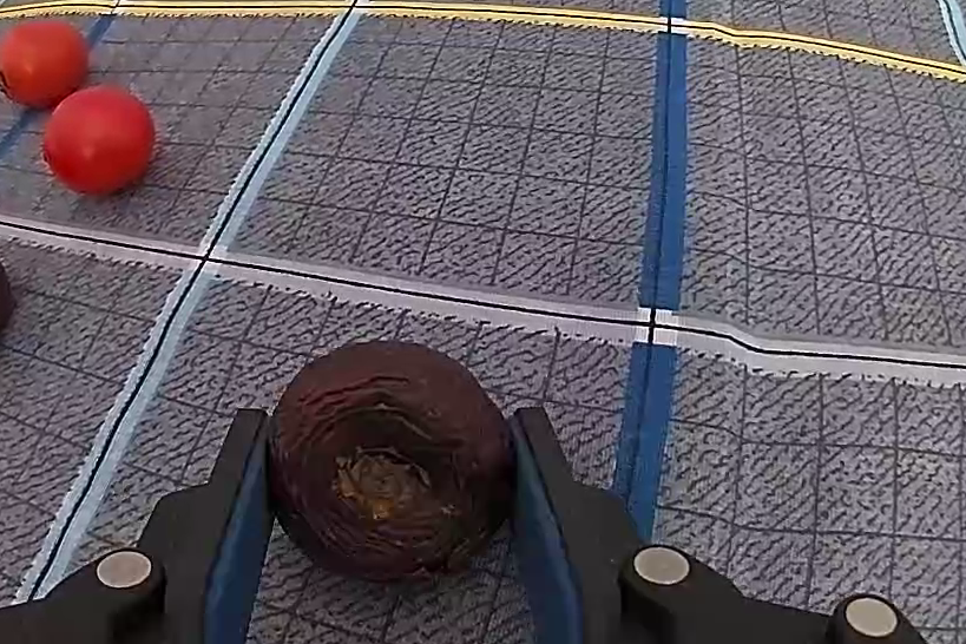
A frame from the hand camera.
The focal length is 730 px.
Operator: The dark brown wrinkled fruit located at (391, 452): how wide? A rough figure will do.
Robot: 4 cm
